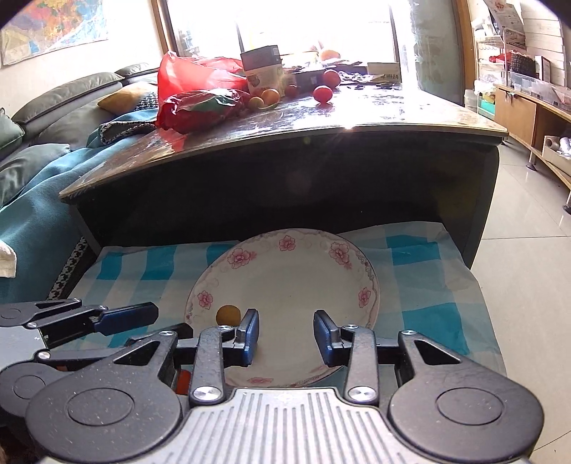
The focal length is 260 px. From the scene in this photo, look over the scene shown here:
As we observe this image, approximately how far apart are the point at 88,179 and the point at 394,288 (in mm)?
443

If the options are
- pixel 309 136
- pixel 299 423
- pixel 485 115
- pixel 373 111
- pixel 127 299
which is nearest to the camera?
pixel 299 423

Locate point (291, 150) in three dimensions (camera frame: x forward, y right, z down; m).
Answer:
(0.242, 0.006, -0.097)

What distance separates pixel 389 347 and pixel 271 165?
215mm

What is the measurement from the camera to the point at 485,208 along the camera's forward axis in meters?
0.242

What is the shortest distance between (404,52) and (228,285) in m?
2.595

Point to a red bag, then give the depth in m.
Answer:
(199, 85), 0.473 m

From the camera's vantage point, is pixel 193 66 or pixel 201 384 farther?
pixel 193 66

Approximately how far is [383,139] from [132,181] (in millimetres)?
294

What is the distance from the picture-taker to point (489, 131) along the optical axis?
179 millimetres

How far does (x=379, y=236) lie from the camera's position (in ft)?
0.935

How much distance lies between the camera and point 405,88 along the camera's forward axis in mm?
437

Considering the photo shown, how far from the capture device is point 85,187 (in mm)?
295

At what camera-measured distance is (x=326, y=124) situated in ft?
0.727

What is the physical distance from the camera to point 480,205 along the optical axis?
9.63 inches

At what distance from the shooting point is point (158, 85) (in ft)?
1.709

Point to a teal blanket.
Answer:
[32,186]

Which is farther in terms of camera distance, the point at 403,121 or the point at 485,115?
the point at 485,115

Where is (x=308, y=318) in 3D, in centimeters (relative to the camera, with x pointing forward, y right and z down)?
(23.2, 2.1, 5.9)

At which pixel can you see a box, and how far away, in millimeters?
(262, 69), 465 millimeters
